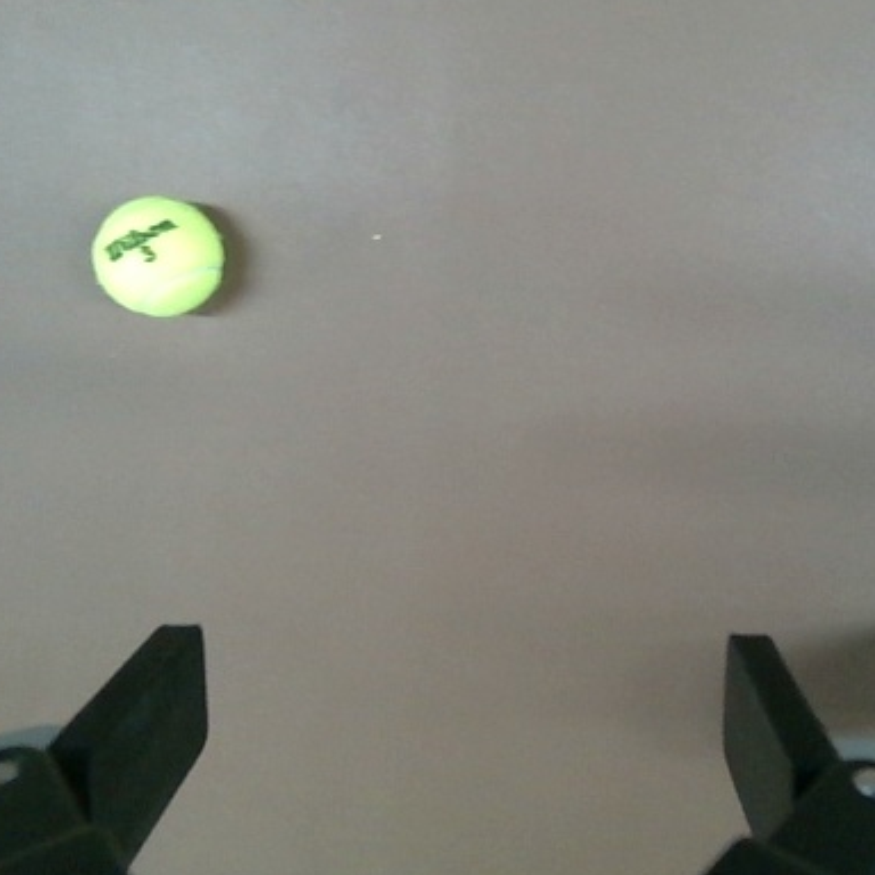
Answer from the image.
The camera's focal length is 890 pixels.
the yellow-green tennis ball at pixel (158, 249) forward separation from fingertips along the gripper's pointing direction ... 32.5 cm
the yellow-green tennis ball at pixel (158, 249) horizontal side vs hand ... left
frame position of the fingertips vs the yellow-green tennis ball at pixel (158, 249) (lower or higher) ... lower
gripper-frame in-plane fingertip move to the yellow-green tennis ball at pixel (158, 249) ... left: 18.9 cm, up: 8.9 cm
